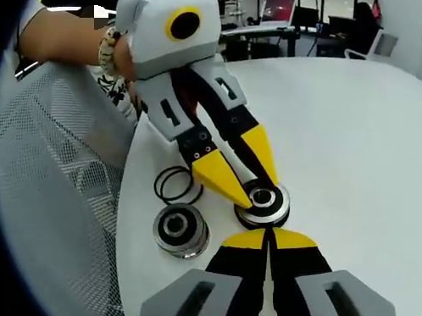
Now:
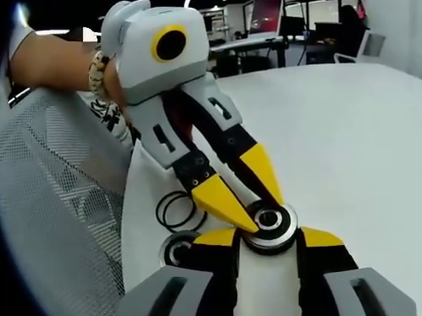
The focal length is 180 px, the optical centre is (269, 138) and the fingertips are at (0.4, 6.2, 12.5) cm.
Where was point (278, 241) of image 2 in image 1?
[269, 219]
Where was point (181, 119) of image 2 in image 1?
[188, 95]
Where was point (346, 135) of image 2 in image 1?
[347, 129]
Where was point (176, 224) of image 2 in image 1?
[173, 197]
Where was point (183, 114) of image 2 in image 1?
[190, 91]
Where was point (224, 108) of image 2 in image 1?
[230, 89]
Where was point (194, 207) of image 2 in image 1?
[191, 182]
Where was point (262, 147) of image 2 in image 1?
[263, 128]
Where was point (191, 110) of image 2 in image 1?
[199, 88]
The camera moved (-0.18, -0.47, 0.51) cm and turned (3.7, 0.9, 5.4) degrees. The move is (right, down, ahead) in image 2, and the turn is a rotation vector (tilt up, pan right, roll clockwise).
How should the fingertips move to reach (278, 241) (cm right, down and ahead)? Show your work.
In image 1: (269, 219)
Lens distortion: too large to triangulate
Depth by eye ≈ 10.5 cm
Right of the camera ≈ 0.6 cm
Down from the camera ≈ 6.8 cm
From the fingertips = (right, down, depth) - fingertips = (0.6, 6.8, 10.5) - (0.4, 6.2, 12.5) = (0.2, 0.6, -2.0) cm
Is that point where the fingertips would close? yes
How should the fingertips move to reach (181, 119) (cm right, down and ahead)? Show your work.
In image 1: (188, 95)
Lens distortion: too large to triangulate
Depth by eye ≈ 13.2 cm
Right of the camera ≈ -7.0 cm
Down from the camera ≈ -1.5 cm
From the fingertips = (right, down, depth) - fingertips = (-7.0, -1.5, 13.2) - (0.4, 6.2, 12.5) = (-7.4, -7.7, 0.7) cm
Is that point where the fingertips would close? no
